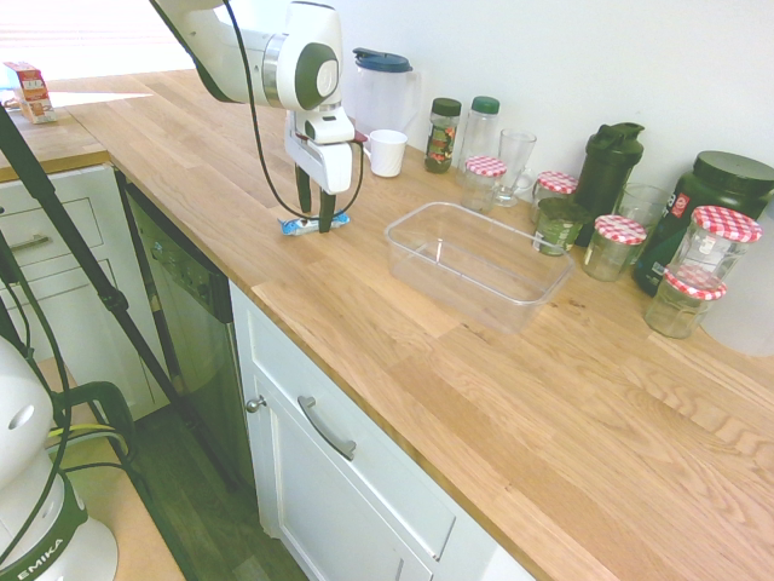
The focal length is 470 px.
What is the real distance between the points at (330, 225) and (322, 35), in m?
0.304
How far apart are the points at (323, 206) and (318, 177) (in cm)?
5.4
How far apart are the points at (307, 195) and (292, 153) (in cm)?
8.2
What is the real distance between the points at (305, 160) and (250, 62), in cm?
20.8
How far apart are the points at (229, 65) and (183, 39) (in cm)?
6.6
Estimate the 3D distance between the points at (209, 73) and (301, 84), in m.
0.126
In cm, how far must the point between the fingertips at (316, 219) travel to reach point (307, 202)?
4.3
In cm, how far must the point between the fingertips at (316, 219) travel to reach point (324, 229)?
4.9
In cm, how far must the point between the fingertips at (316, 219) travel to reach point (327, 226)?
5.0
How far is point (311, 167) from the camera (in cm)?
78.3
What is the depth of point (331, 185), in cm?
73.6
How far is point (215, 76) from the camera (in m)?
0.625
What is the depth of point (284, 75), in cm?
60.3
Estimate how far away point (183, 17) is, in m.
0.514
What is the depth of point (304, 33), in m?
0.617
